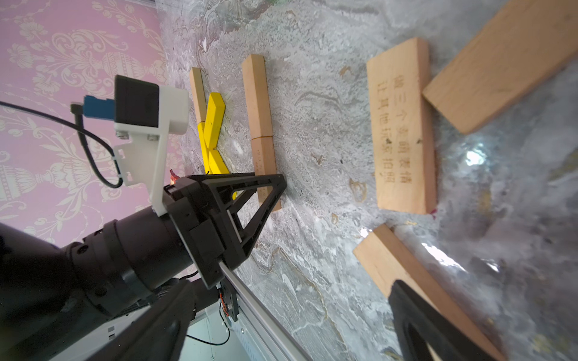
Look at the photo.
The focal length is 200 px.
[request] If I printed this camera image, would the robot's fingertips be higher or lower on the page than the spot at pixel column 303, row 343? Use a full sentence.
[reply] In the camera image, the robot's fingertips appear higher than the spot at pixel column 303, row 343.
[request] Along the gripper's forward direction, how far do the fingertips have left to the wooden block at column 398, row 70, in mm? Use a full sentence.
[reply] Along the tool axis, the wooden block at column 398, row 70 sits beyond the tool tip by 44 mm.
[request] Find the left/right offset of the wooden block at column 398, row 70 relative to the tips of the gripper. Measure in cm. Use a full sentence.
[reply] Measured sideways from the fingers, the position of the wooden block at column 398, row 70 is 5.0 cm to the right.
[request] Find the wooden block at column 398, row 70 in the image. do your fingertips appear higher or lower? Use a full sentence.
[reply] In the image, the fingertips appear lower than the wooden block at column 398, row 70.
